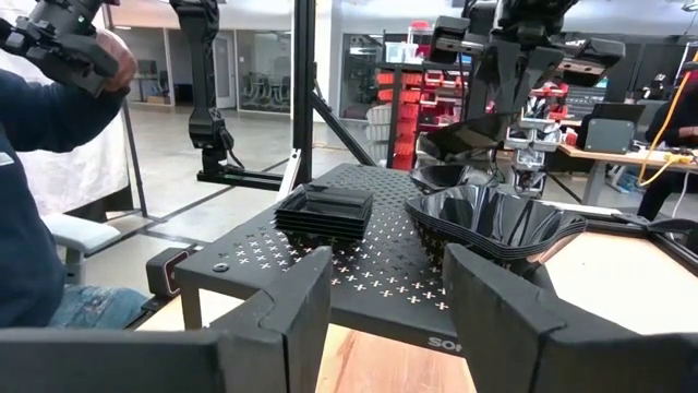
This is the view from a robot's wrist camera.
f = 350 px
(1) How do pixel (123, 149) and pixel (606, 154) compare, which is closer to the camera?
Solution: pixel (606, 154)
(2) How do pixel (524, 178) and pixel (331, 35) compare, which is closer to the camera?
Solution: pixel (524, 178)
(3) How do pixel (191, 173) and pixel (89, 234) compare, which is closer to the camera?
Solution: pixel (89, 234)
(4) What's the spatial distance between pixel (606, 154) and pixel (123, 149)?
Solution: 3.1 m
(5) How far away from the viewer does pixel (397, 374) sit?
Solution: 0.3 m
